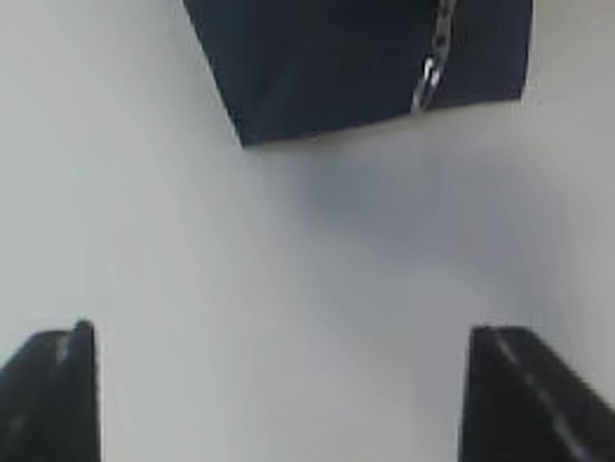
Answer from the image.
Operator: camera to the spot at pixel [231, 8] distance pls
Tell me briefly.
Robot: Maybe 38.9 cm.
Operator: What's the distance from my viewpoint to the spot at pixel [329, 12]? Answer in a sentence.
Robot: It's roughly 34.9 cm from the lens.
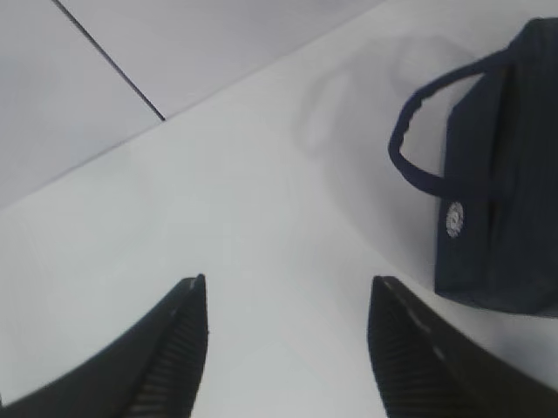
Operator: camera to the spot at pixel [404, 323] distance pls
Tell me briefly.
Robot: Maybe 10.2 cm.
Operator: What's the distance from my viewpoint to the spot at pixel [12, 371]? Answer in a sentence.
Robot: It's roughly 51.8 cm from the lens.
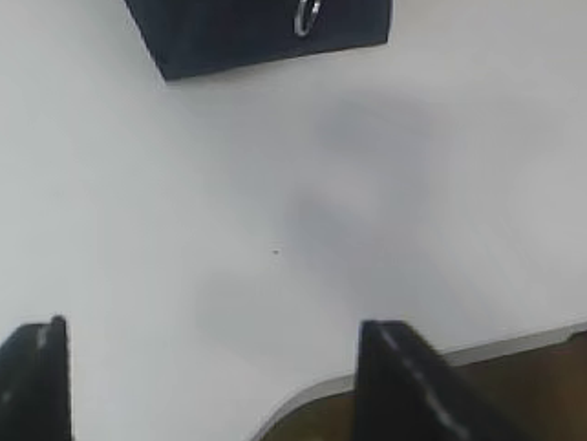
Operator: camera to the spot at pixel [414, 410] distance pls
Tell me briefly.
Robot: Maybe 11.0 cm.
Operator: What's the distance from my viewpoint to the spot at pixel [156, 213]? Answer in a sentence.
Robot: It's roughly 36.3 cm from the lens.
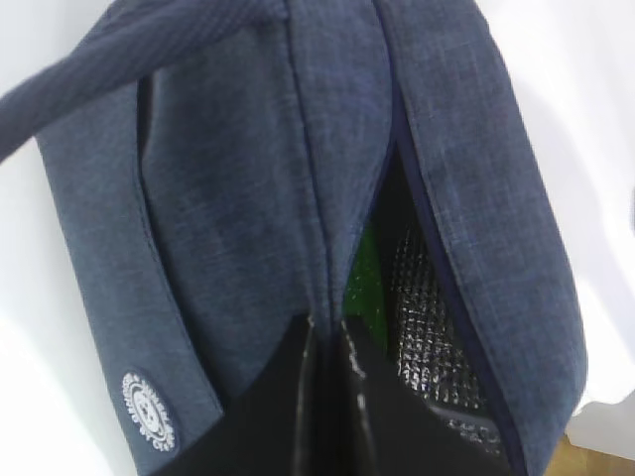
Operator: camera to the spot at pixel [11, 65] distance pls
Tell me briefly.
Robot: Maybe 22.6 cm.
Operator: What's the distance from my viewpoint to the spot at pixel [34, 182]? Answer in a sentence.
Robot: It's roughly 22.7 cm from the lens.
